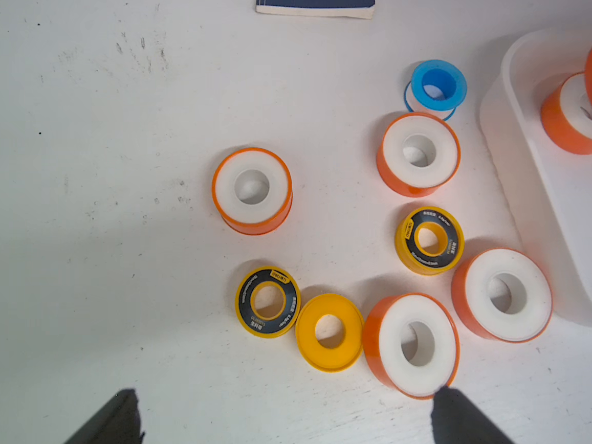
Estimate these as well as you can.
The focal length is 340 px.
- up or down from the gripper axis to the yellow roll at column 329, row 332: Down
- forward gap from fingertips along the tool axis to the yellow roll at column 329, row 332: 15.5 cm
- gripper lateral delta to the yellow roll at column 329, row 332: Right: 2.6 cm
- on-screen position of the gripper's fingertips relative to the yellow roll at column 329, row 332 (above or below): Below
